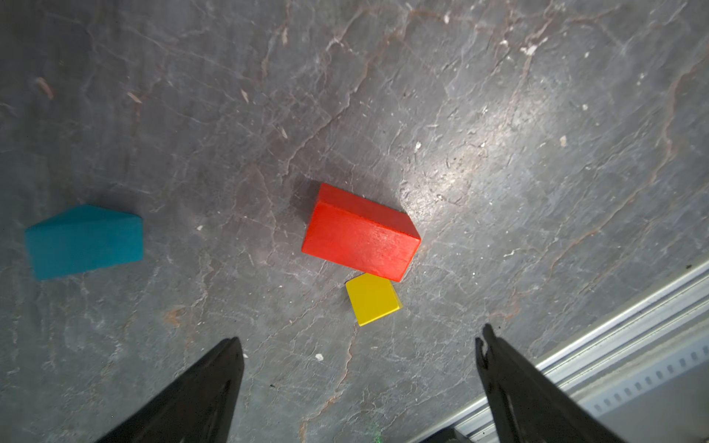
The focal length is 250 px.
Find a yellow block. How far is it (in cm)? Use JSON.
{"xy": [373, 298], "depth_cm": 17.0}
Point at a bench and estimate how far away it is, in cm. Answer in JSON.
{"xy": [499, 134], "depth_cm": 14.3}
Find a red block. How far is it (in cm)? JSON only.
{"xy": [360, 233], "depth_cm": 13.2}
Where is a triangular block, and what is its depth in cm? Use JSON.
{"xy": [84, 239], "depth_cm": 13.1}
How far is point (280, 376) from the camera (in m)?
0.210
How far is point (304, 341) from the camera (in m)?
0.196
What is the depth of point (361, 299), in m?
0.171
